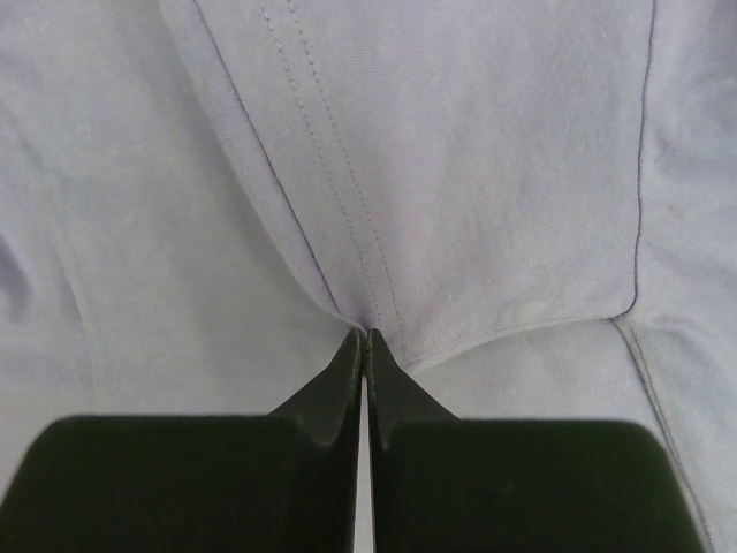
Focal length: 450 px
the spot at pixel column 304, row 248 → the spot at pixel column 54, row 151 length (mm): 112
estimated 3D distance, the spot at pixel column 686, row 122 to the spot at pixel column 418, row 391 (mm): 134
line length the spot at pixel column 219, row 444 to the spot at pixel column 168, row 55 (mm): 180
